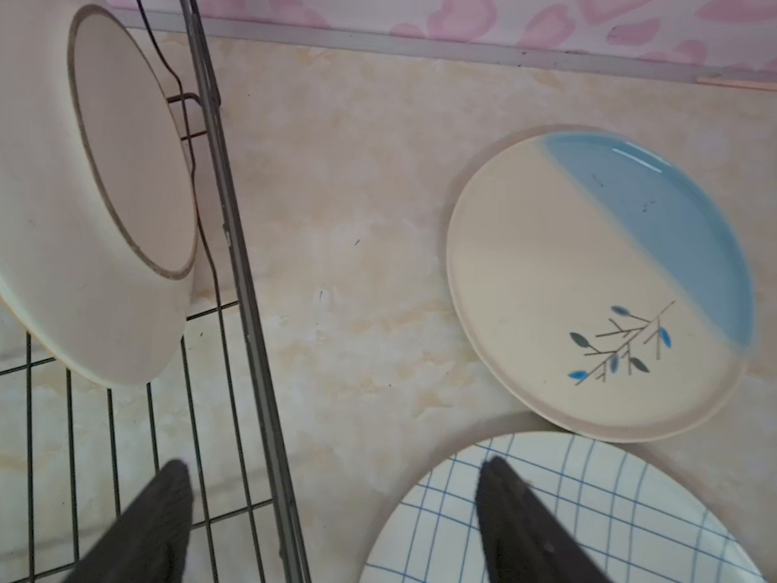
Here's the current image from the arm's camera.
Prompt: Say someone nudges the colour-blocked plate at (599, 278) straight away from the middle of the picture. Would it slide left or right?
Response: right

Prompt: Which side of the photo is the white plate at (52, 133) not on, right or left?
Response: right

